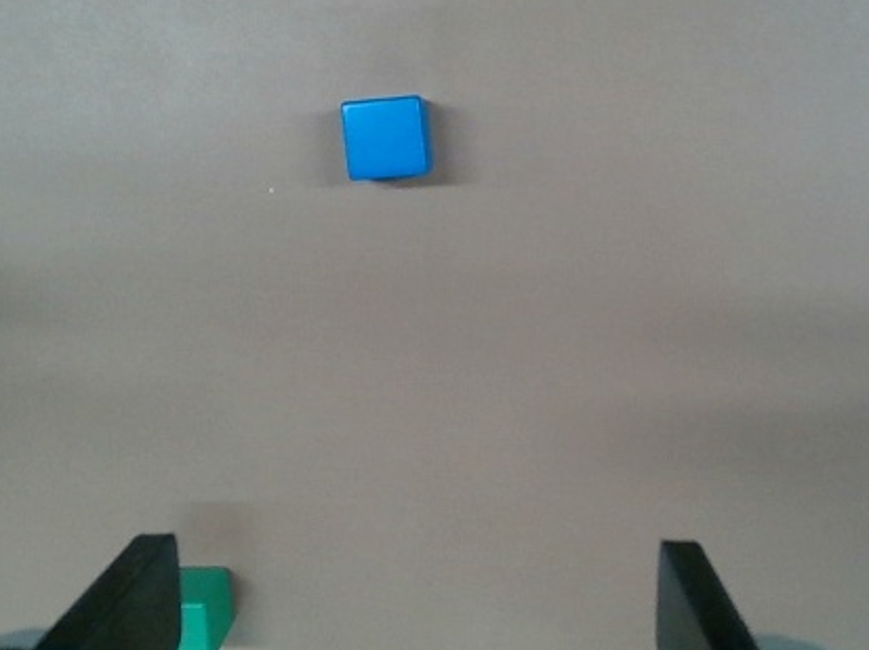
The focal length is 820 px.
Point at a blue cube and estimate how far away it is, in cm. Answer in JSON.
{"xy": [386, 135], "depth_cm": 51.1}
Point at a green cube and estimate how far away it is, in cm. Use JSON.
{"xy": [207, 615], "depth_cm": 58.0}
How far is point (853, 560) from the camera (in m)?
0.60
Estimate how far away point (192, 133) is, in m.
0.56
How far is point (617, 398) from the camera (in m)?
0.59
